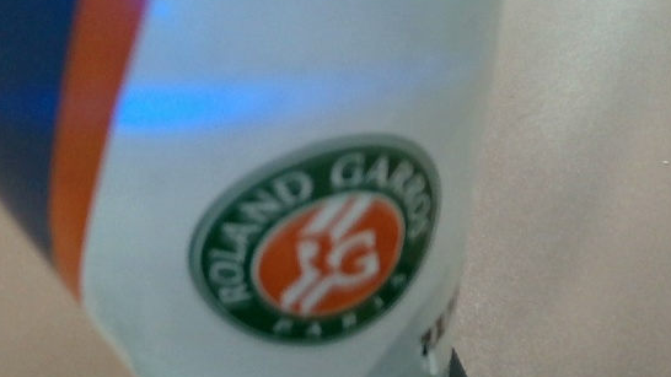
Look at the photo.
1. Planning a pinch grasp: is the round green-orange logo narrower than the 1.9 centimetres finger gap? Answer in JSON.
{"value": false}
